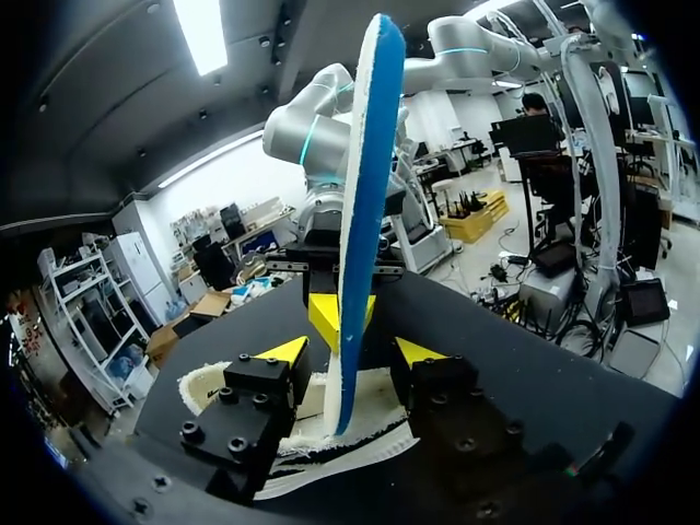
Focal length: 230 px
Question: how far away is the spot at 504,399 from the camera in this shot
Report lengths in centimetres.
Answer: 14.2 centimetres

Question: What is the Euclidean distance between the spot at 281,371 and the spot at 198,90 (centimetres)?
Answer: 413.6 centimetres

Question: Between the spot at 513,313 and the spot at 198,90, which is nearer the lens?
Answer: the spot at 513,313

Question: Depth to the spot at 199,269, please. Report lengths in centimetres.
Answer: 308.4 centimetres

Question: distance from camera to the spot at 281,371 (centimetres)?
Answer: 7.5 centimetres

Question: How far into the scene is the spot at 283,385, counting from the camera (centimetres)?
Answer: 7.2 centimetres

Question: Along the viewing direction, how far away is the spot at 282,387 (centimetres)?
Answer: 7.1 centimetres

